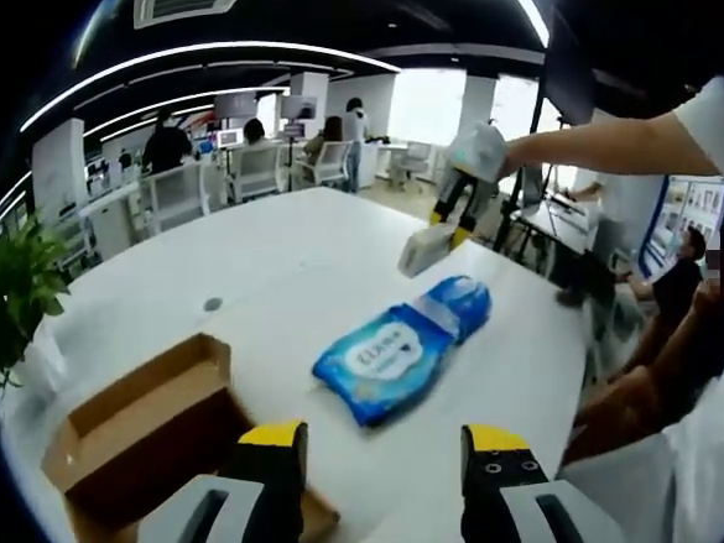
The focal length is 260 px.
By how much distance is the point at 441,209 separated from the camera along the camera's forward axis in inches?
15.29

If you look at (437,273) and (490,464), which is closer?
(490,464)

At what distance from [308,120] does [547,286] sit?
3.777 m

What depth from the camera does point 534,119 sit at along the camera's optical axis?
2.246ft

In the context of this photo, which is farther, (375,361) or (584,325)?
(584,325)

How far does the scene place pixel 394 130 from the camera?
5078mm

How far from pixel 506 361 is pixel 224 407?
1.342 feet

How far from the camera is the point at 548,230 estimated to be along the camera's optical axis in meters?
0.697

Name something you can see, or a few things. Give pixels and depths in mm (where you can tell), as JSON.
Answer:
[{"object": "shoe box", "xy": [136, 437]}, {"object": "wipes pack", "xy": [402, 346], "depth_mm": 330}]

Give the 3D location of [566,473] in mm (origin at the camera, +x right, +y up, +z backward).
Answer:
(259, -253, -177)

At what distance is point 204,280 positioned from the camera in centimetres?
51.1

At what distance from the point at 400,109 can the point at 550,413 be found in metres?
5.914

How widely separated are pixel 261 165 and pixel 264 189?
0.273m

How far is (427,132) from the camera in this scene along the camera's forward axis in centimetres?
467.3

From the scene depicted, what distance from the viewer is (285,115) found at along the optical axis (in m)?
2.978

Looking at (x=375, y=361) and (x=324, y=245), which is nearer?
(x=375, y=361)

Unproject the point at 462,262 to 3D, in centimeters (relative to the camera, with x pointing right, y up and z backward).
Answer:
(25.7, 2.6, -63.8)

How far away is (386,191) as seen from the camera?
4092 millimetres
